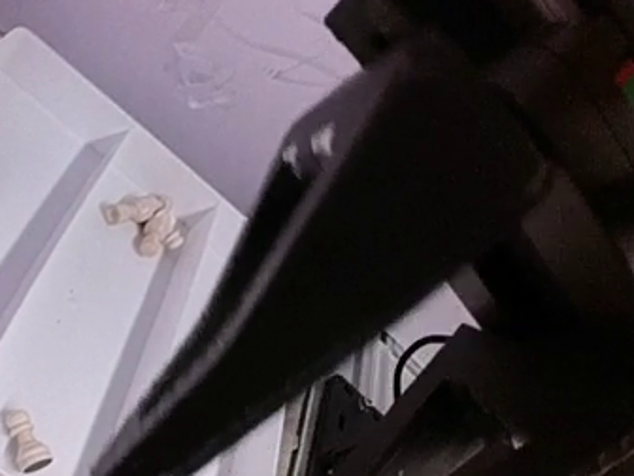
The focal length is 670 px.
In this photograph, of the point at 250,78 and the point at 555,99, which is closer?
the point at 555,99

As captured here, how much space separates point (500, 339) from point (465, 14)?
0.057m

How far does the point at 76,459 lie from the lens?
0.286 m

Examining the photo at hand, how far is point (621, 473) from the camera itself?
0.270 feet

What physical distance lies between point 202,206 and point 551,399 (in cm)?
38.2

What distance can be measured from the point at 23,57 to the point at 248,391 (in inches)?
15.25

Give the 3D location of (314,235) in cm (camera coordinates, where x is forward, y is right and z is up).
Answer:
(7.5, 0.0, 0.0)

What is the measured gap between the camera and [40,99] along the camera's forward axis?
16.09 inches

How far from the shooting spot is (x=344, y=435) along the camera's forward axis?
0.452 m

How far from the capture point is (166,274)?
0.417 metres

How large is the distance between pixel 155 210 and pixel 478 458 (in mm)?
359

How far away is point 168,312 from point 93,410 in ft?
0.310

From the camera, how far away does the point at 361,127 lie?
73mm

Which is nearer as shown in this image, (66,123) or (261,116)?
(66,123)

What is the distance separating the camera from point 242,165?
0.561 metres

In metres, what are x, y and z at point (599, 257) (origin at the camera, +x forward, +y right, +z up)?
(0.075, 0.034, -0.002)

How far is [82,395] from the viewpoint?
312 mm

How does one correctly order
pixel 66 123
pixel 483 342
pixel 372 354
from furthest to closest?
1. pixel 372 354
2. pixel 66 123
3. pixel 483 342

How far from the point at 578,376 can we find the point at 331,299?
0.045 m

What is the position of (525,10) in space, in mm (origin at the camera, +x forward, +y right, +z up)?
(79, 27, 29)

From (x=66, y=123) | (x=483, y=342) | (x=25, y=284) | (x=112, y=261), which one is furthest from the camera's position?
(x=66, y=123)

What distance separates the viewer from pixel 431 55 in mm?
72

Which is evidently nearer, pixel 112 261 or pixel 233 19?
pixel 112 261
